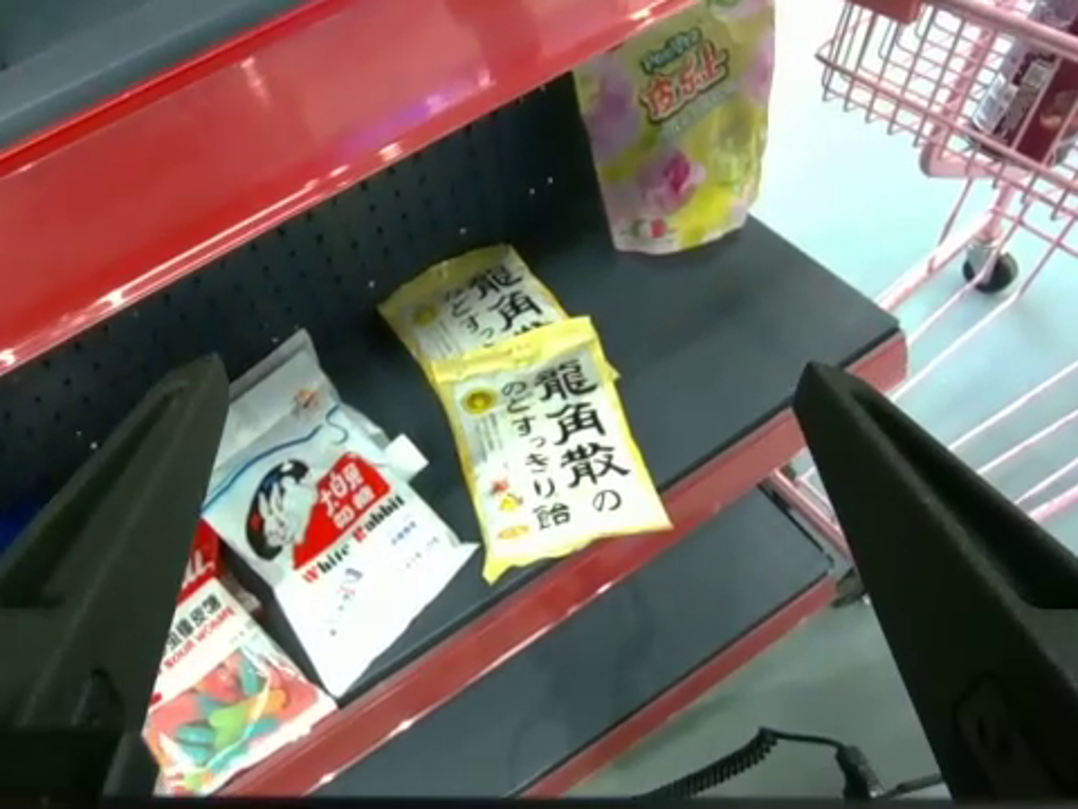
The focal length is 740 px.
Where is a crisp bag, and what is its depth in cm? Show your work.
Location: (674, 88)
Endpoints: (591, 149), (767, 106)
Span in pixels = √((767 − 591)² + (149 − 106)²) = 181 px
True span ≈ 15.0 cm
Depth = focal length × true span ÷ span in pixels = 740 × 15.0 ÷ 181 = 61.3 cm
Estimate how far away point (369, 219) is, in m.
0.61
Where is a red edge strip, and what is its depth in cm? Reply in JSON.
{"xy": [479, 648], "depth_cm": 51.9}
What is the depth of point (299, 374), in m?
0.57
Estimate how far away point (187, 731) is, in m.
0.48
